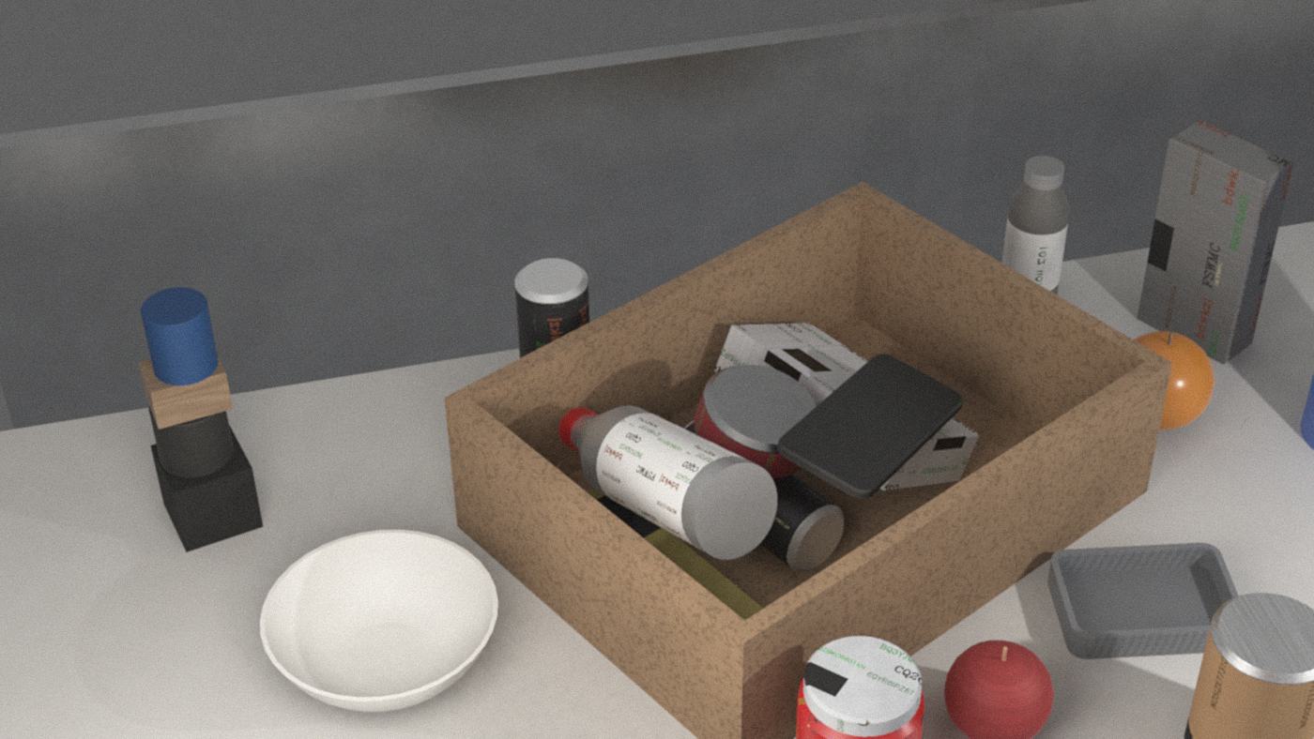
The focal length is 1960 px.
how far is the bottle near (674, 478) from the cube near (211, 501) in real life
0.34 m
what is distance of the cube near (211, 501) to the camera
1.37 m
How far from the camera would you say the can near (753, 414) is?
1.35 m
I want to know how far the bottle near (674, 478) is from the camera.
1.25 m
how far away is the bowl near (379, 619) from the can near (753, 414)
0.29 m
How far does the camera sit from the bowl near (379, 619)?
1.33 m
